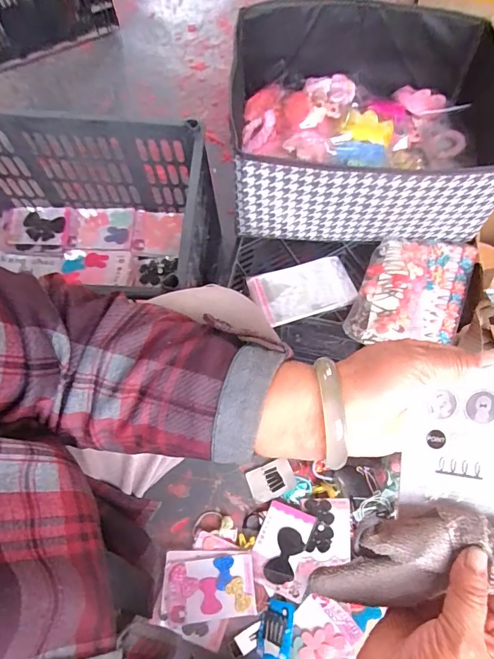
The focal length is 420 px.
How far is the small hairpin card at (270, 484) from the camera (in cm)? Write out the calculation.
Edges: (249, 490), (292, 471)
Real span ~ 8.8 cm
Span in the image = sqrt((292 - 249)**2 + (490 - 471)**2) = 47 px
Depth = focal length * real span / span in the image = 420 * 8.8 / 47 = 78.6 cm
